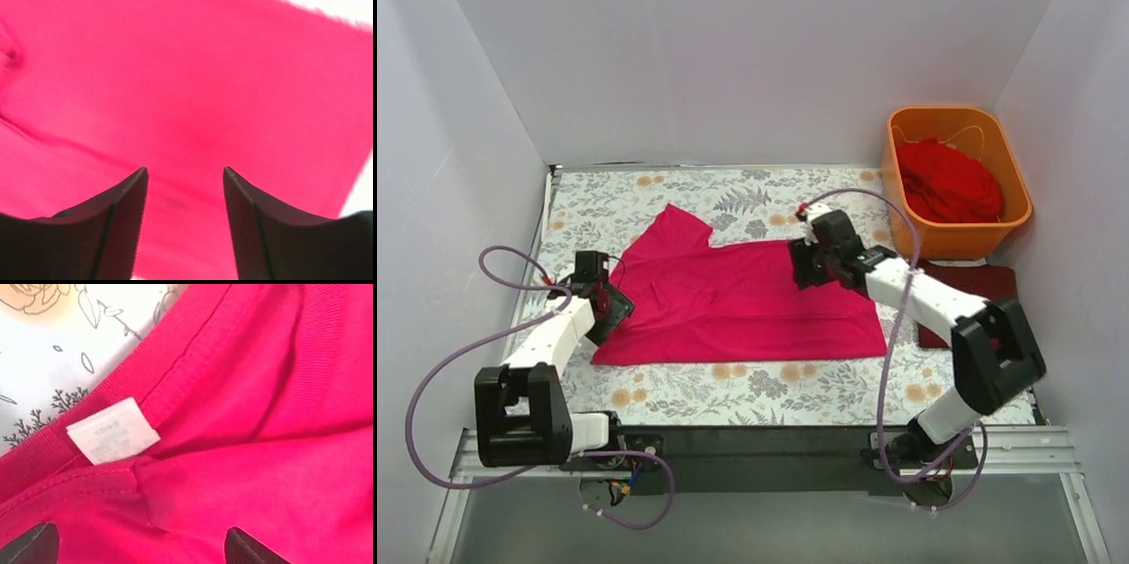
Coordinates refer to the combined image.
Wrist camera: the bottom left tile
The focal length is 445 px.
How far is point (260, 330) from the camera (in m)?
0.16
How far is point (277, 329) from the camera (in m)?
0.16
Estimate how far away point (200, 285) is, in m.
0.15
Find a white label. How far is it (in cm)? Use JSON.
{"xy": [113, 432], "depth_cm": 16.2}
